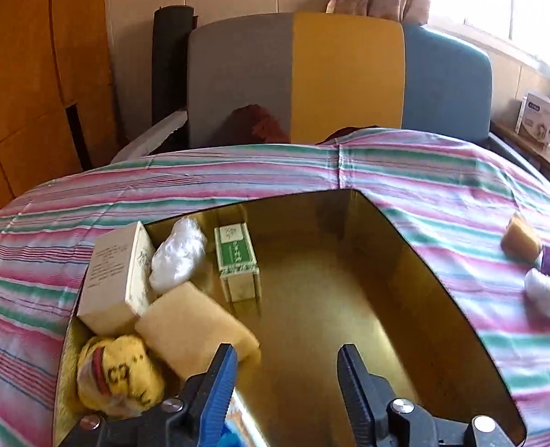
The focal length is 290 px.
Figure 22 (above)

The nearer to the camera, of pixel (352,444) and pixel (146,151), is pixel (352,444).
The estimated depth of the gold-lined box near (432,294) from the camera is 18.6 cm.
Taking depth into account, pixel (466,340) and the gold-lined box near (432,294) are 4.6 cm apart.
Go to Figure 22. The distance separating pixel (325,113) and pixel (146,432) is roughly 97.8 cm.
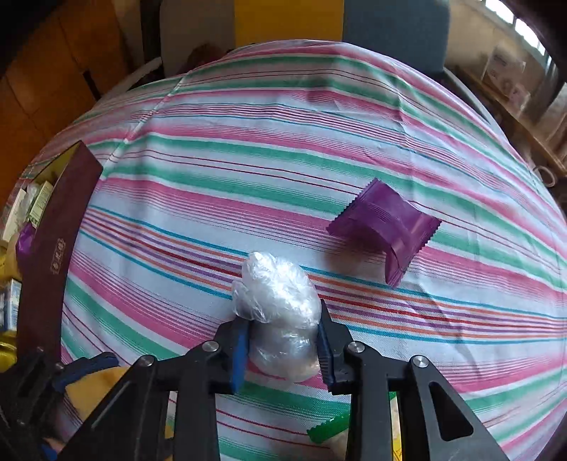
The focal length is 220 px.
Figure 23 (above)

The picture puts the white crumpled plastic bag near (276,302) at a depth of 8.5 cm.
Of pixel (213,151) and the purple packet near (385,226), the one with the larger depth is pixel (213,151).
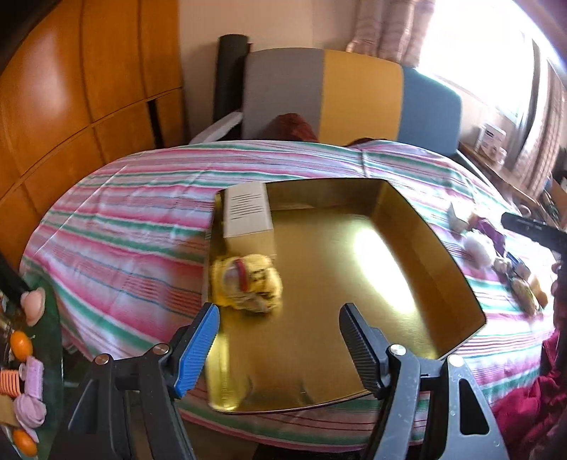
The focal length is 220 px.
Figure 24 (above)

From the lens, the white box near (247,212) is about 24.8 cm away.
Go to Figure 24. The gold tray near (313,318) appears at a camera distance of 21.9 cm.
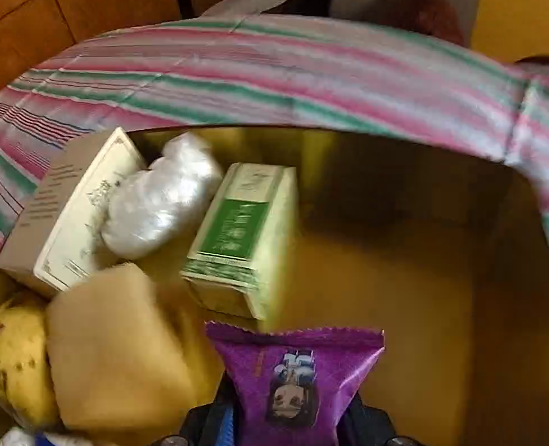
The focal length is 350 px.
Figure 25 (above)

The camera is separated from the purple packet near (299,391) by 8.3 cm.
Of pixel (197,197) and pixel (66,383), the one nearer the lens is pixel (66,383).
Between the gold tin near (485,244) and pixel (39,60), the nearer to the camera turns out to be the gold tin near (485,244).
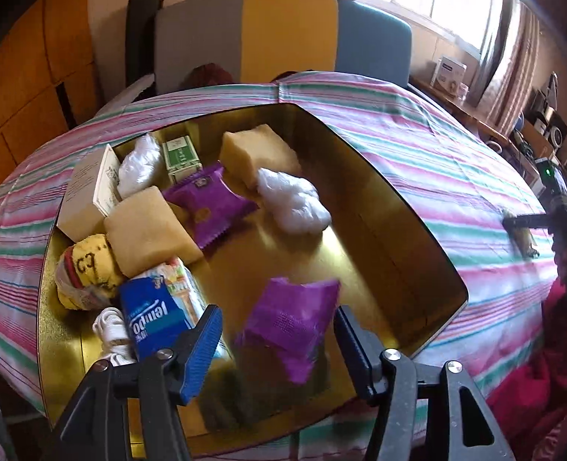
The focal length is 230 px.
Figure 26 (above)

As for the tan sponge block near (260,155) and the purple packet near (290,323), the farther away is the tan sponge block.
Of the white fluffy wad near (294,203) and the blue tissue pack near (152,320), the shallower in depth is the blue tissue pack.
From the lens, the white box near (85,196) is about 13.7 cm away.
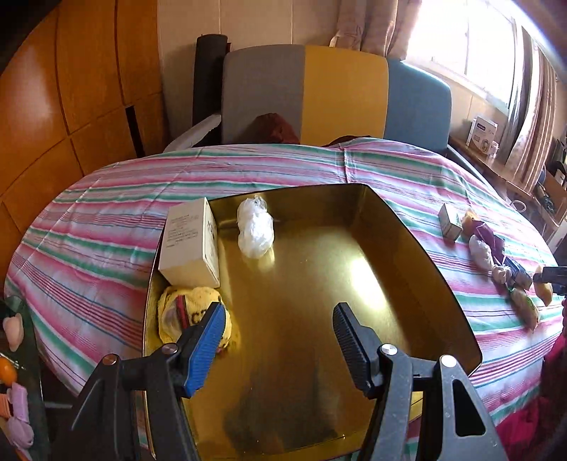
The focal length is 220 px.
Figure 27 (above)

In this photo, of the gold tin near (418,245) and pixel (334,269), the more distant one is pixel (334,269).
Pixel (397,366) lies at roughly 6.2 cm from the camera.
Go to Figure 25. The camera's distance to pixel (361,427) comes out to 7.4 cm.
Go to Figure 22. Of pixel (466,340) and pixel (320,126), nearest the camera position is pixel (466,340).
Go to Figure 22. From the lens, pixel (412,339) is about 19.6 cm away.
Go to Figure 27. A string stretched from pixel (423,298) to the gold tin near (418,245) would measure 6.1 cm.
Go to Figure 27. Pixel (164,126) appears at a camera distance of 106.5 cm.
